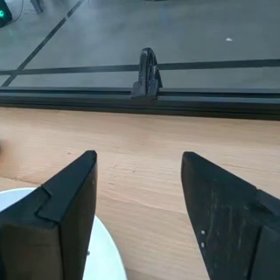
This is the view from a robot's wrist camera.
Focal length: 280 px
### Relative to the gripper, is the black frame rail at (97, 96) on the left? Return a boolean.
True

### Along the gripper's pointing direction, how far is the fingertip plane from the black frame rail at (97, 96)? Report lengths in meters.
0.212 m.

